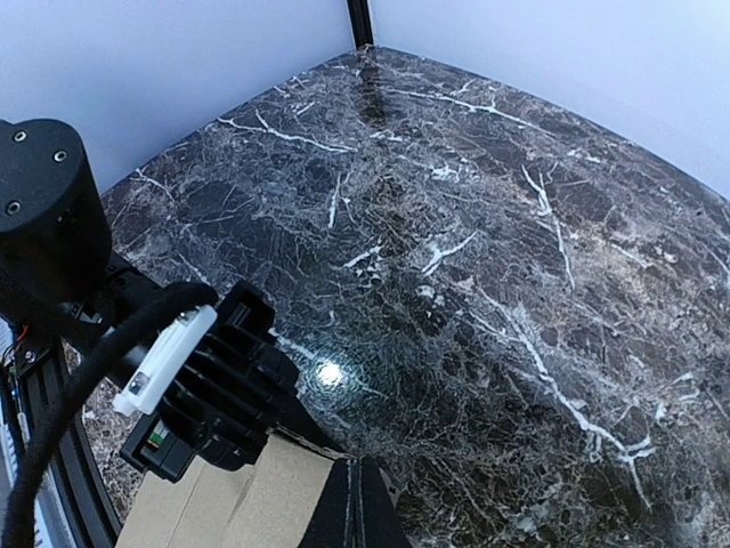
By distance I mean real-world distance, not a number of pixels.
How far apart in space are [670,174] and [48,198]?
57.5 centimetres

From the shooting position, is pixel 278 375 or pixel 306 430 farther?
pixel 306 430

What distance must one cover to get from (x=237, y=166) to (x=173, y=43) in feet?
0.889

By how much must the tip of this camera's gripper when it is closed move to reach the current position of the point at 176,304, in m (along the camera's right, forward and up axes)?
(-0.047, 0.002, 0.044)

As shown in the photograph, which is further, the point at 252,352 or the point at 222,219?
the point at 222,219

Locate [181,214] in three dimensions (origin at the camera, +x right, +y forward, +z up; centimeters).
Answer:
(-21.5, 45.4, 7.7)

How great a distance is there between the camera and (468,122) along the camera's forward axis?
0.474 metres

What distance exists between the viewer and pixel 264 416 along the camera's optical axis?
0.088 m

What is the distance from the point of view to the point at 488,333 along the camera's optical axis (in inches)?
11.67

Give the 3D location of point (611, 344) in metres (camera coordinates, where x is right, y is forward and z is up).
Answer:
(0.210, 0.268, -0.056)

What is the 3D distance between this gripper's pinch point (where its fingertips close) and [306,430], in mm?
83

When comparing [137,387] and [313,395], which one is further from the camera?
[313,395]

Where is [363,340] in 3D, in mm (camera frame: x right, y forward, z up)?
(7, 312, -52)

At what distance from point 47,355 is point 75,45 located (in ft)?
1.458

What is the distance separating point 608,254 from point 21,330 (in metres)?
0.669

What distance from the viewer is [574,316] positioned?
290mm

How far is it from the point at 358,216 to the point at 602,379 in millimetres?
275

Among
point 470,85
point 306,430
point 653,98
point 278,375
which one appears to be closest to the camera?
point 278,375

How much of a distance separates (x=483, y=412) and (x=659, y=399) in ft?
0.492

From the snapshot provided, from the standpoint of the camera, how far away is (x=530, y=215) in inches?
14.30

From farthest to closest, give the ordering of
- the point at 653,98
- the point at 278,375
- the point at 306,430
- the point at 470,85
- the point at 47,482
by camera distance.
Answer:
the point at 470,85
the point at 653,98
the point at 47,482
the point at 306,430
the point at 278,375

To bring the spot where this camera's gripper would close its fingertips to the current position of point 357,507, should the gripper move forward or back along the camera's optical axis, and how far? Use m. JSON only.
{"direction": "back", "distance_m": 0.021}

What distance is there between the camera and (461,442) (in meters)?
0.250

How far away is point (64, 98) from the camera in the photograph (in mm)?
442

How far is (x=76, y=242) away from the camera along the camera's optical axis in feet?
0.404

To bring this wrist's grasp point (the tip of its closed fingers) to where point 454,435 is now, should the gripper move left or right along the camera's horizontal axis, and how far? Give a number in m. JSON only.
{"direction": "right", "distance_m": 0.070}

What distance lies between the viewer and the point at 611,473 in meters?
0.211
